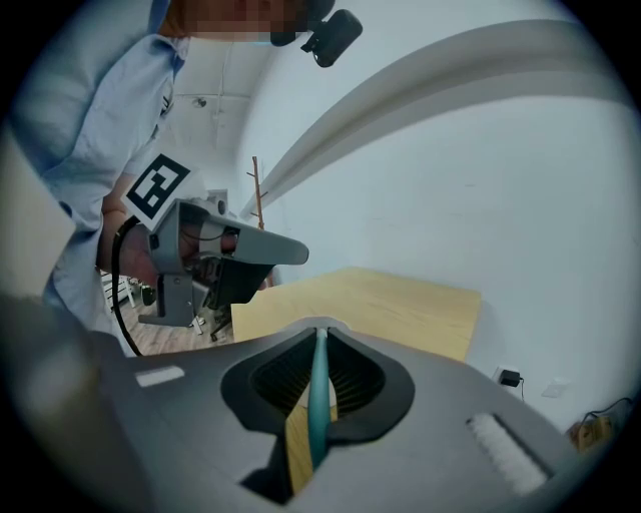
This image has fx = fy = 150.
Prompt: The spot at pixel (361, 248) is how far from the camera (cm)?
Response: About 73.7 centimeters.

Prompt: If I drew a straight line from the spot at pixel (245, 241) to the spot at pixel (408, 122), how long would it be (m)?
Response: About 0.681 meters.

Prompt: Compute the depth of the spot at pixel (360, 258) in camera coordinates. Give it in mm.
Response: About 751 millimeters.

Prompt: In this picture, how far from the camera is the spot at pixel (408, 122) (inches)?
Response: About 16.3 inches.

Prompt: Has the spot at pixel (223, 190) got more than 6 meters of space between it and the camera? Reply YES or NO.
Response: NO.

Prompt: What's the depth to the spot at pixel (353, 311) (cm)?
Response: About 37.6 centimeters.

